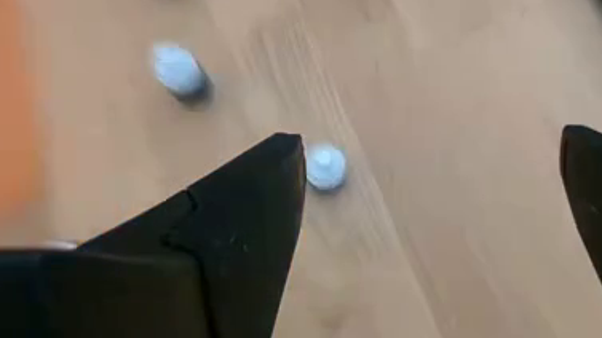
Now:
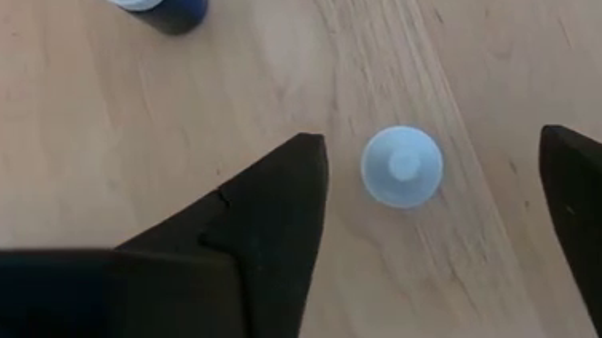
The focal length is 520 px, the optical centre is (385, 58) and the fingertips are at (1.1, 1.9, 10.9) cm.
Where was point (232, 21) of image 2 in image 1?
[228, 103]
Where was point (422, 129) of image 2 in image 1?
[338, 151]
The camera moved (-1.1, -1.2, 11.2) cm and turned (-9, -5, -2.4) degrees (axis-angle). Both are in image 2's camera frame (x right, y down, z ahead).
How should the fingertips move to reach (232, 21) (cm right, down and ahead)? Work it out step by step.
In image 1: (228, 103)
Lens distortion: small
Without the rotation = (228, 103) rotated by (9, 5, 2.4) degrees = (276, 15)
Shift in x = 276 - 232 = 44 px
Pixels from centre = 276 - 385 = -109 px
Depth = (focal length × move right - pixels from centre × move ahead) / shift = (520 × (-1.1) - (-109) × 11.2) / 44 = (-572 - (-1220.8)) / 44 = 648.8 / 44 = 14.7 cm
Right of the camera = (x - centre x) × depth / focal length = (232 - 385) × 14.7 / 520 = -4.3 cm
Down from the camera = (y - centre y) × depth / focal length = (21 - 58) × 14.7 / 520 = -1.0 cm
From the fingertips = (right, down, depth) - fingertips = (-4.3, -1.0, 14.7) - (1.1, 1.9, 10.9) = (-5.4, -2.9, 3.8) cm
Between the fingers? no
